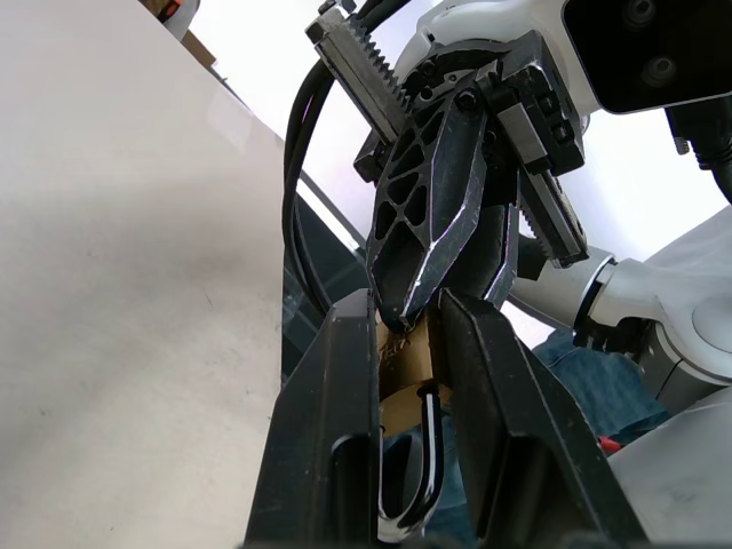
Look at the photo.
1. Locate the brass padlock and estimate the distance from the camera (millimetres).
(403, 364), 86 mm
